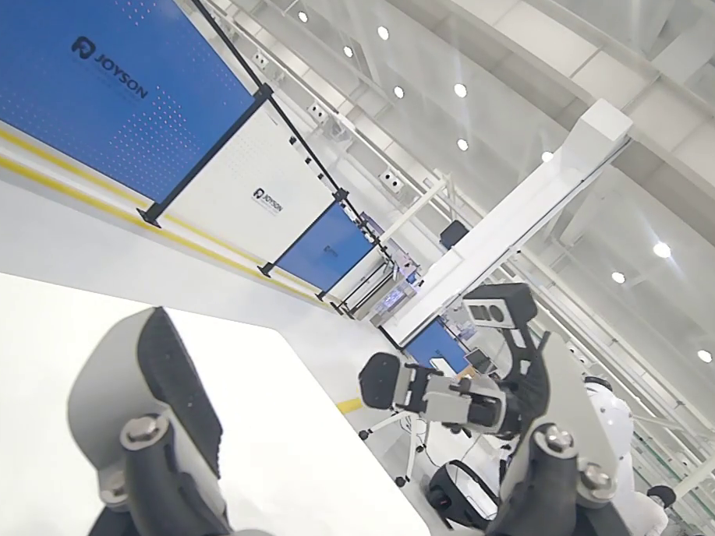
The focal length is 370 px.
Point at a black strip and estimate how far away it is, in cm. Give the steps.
Position in the image: (265, 90)
Opposite edges: (145, 220), (271, 92)
Size in the image = sqrt((271 - 145)^2 + (220 - 92)^2) = 180 px
Real size: about 119.4 cm
Depth = focal length * real size / size in the image = 370 * 119.4 / 180 = 245.4 cm
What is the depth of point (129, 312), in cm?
53.8
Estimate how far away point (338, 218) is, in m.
4.02
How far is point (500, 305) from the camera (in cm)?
33.1
